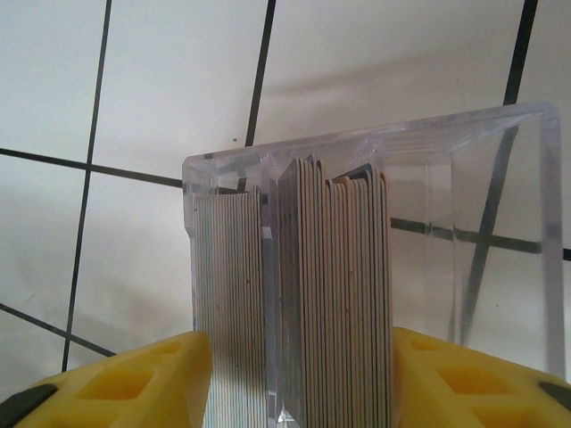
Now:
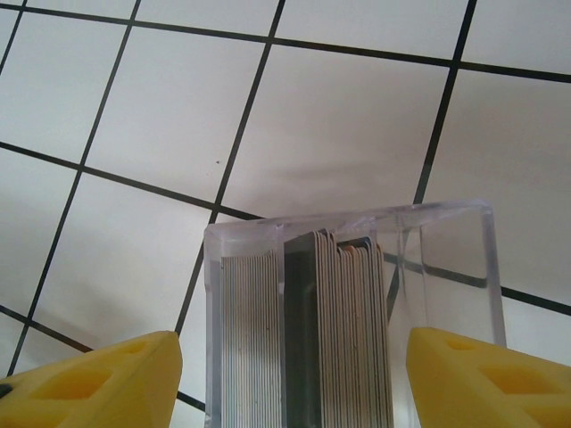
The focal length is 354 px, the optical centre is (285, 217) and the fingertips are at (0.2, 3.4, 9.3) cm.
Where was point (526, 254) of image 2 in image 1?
out of view
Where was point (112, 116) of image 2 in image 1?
[110, 89]
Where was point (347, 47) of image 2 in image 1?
out of view
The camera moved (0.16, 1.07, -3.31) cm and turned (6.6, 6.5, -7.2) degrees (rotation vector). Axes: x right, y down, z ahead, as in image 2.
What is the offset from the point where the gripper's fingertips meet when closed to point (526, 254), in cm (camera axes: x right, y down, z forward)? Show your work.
Match in image 1: out of view, so can't triangulate
Depth by eye ≈ 15.2 cm
Right of the camera ≈ 10.5 cm
Down from the camera ≈ 1.6 cm
Offset = (right, down, depth) − fingertips = (10.5, 1.6, 15.2) − (0.2, 3.4, 9.3) = (10.3, -1.8, 5.9) cm
Would closing now pinch that exact spot? no
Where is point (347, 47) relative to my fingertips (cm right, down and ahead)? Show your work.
Match in image 1: out of view, so can't triangulate
Depth by eye ≈ 18.7 cm
Right of the camera = (x − centre x) × depth / focal length = (347 − 285) × 18.7 / 354 = 3.3 cm
Down from the camera = (y − centre y) × depth / focal length = (47 − 217) × 18.7 / 354 = -9.0 cm
Offset = (right, down, depth) − fingertips = (3.3, -9.0, 18.7) − (0.2, 3.4, 9.3) = (3.1, -12.4, 9.4) cm
Would closing now pinch that exact spot? no
